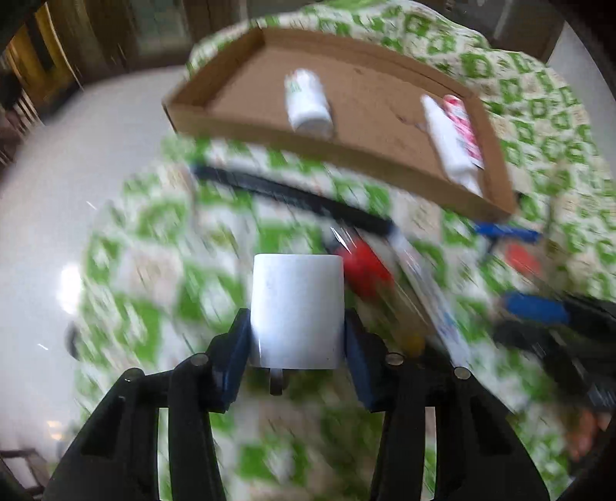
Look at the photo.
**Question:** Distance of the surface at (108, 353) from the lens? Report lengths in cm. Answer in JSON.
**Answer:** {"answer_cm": 10.4}

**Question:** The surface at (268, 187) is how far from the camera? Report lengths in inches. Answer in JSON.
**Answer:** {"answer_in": 5.7}

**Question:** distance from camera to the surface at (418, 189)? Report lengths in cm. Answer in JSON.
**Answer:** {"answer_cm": 15.3}

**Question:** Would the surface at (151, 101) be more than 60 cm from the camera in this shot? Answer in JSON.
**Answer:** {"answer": true}

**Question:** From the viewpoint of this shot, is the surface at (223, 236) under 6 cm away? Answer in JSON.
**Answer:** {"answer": false}

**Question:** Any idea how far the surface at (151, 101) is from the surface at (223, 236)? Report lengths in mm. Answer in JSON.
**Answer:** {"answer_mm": 1272}

